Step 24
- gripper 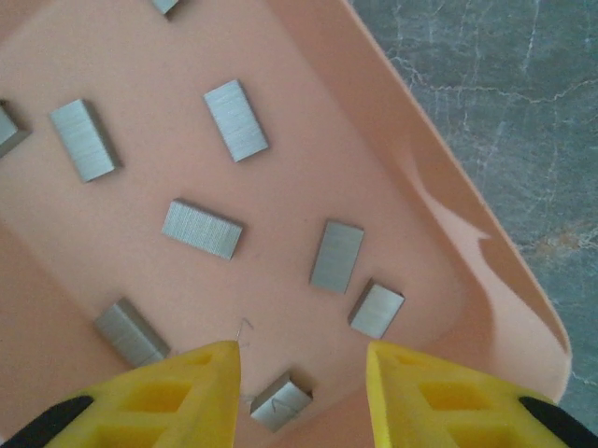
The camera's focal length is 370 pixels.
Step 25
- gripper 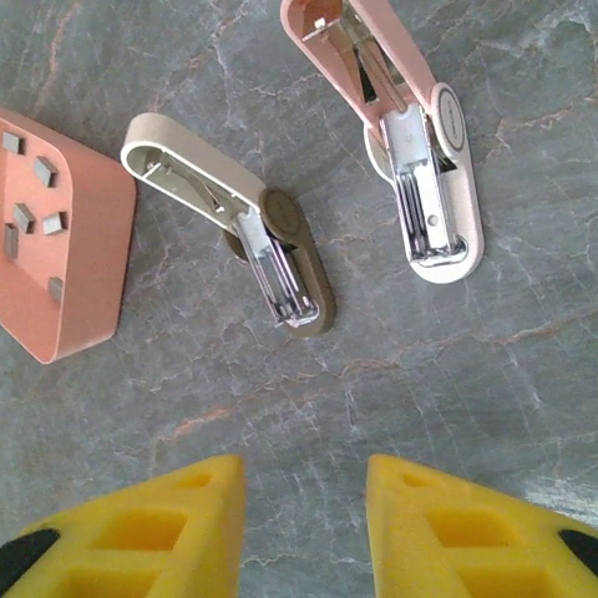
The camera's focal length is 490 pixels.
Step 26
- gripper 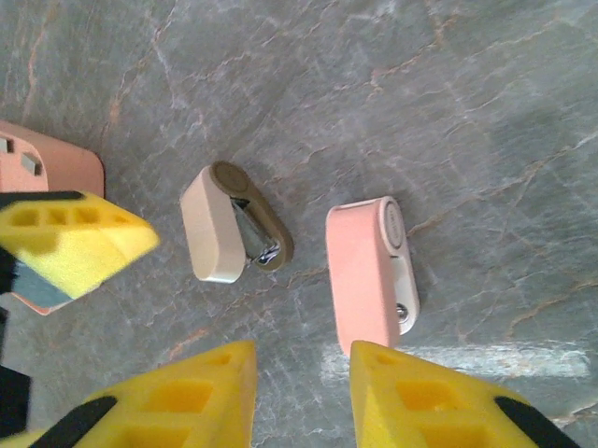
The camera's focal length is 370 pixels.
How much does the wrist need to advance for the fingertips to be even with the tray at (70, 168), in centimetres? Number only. 16.8
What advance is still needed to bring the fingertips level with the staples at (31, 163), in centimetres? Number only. 23.5
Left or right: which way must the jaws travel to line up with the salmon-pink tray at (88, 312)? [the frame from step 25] left
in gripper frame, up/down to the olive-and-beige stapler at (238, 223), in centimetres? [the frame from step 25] up 0.8
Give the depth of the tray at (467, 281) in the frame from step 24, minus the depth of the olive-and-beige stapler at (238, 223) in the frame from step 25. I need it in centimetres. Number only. -8.7
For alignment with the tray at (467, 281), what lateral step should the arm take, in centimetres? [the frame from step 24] right 5.5
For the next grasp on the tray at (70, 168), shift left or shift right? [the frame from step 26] left
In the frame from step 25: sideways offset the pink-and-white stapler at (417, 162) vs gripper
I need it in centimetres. right 3.8
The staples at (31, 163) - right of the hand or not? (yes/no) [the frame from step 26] no
